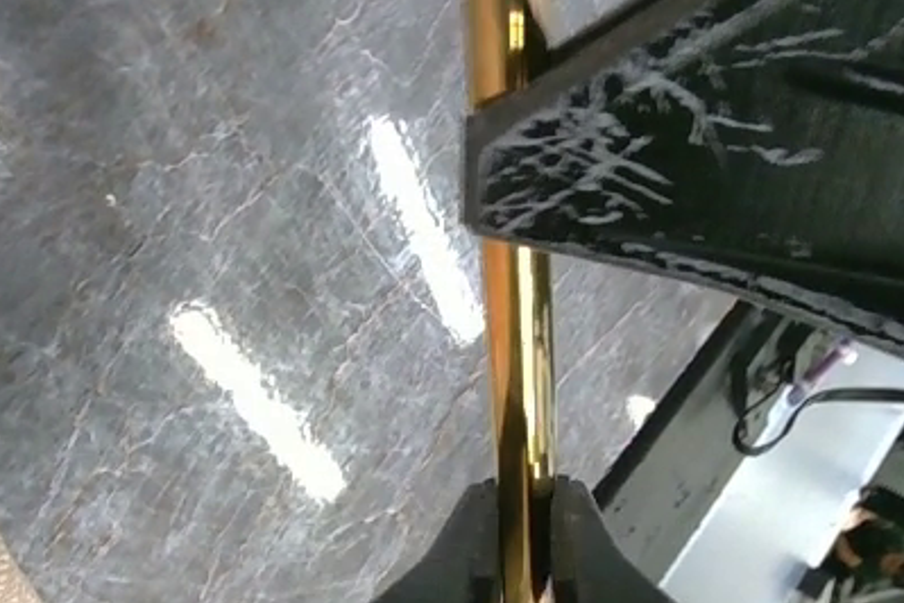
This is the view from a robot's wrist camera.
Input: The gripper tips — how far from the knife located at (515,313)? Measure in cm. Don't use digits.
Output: Five centimetres.
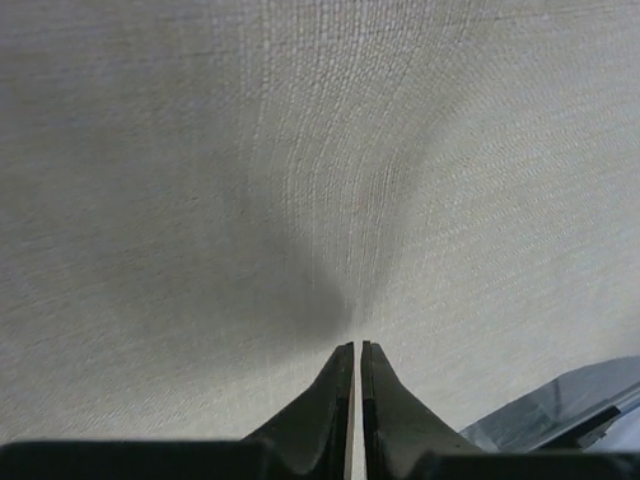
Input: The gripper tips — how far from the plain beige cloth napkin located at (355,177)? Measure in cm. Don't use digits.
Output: Five centimetres.
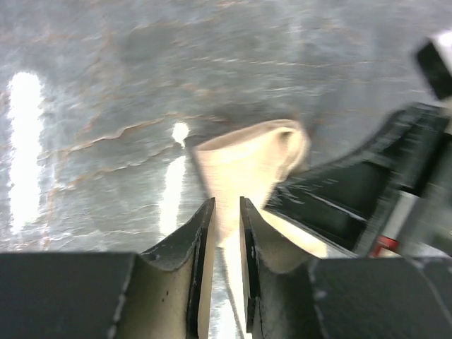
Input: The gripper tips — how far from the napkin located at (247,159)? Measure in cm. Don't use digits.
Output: Five centimetres.
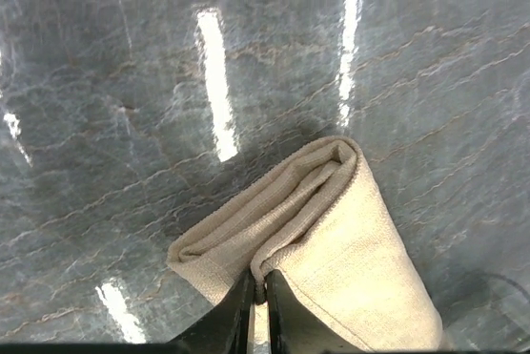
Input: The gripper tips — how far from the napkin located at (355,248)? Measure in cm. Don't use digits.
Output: Five centimetres.
